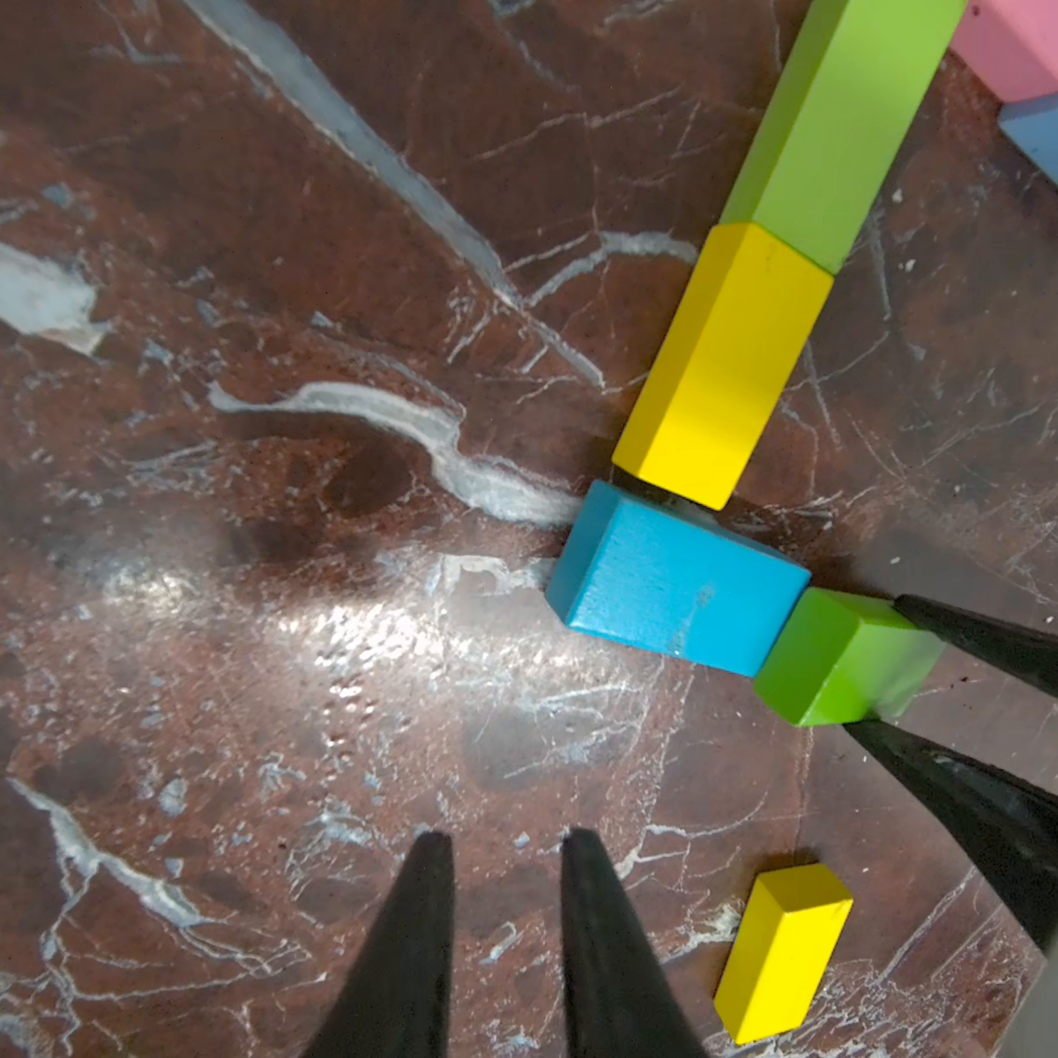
In reality, the yellow block at (x=756, y=292) is 2.7cm wide.
The pale blue block at (x=662, y=582) is roughly 3.1cm across.
The distance of the yellow block at (x=756, y=292) from the pale blue block at (x=662, y=582) is about 5.9cm.
